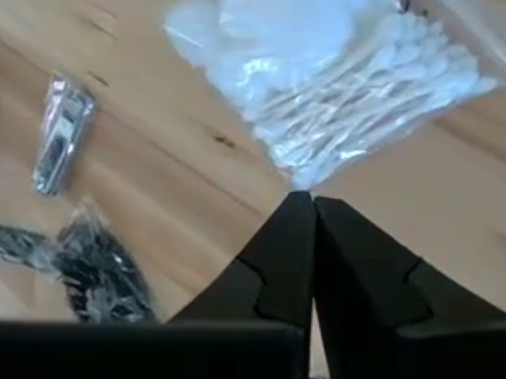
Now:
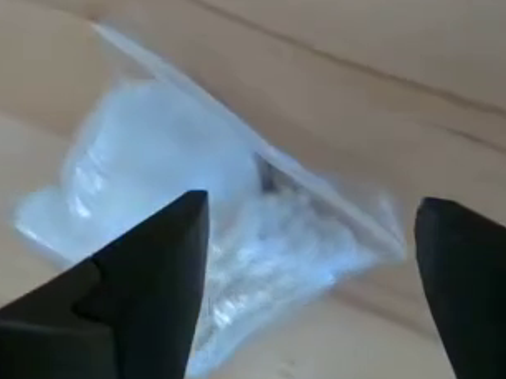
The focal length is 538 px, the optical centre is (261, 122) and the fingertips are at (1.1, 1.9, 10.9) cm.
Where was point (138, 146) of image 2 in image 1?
out of view
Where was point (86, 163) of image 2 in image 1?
out of view
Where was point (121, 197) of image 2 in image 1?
[263, 9]
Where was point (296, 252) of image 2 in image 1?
[427, 64]
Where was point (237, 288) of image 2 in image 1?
[353, 107]
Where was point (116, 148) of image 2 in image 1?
out of view
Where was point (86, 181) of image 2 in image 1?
out of view
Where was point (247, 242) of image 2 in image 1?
[382, 52]
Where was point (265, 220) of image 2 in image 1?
[402, 33]
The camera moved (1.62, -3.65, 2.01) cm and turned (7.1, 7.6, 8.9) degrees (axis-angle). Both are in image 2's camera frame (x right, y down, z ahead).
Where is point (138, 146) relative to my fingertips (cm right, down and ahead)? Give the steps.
In image 1: out of view, so can't triangulate
Depth by eye ≈ 16.2 cm
Right of the camera = (x - centre x) × depth / focal length = (138 - 261) × 16.2 / 538 = -3.7 cm
Down from the camera = (y - centre y) × depth / focal length = (146 - 122) × 16.2 / 538 = 0.7 cm
From the fingertips = (right, down, depth) - fingertips = (-3.7, 0.7, 16.2) - (1.1, 1.9, 10.9) = (-4.8, -1.2, 5.3) cm
Between the fingers? no
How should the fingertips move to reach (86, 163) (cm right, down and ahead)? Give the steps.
In image 1: out of view, so can't triangulate
Depth by eye ≈ 16.8 cm
Right of the camera = (x - centre x) × depth / focal length = (86 - 261) × 16.8 / 538 = -5.5 cm
Down from the camera = (y - centre y) × depth / focal length = (163 - 122) × 16.8 / 538 = 1.3 cm
From the fingertips = (right, down, depth) - fingertips = (-5.5, 1.3, 16.8) - (1.1, 1.9, 10.9) = (-6.6, -0.6, 5.9) cm
Between the fingers? no
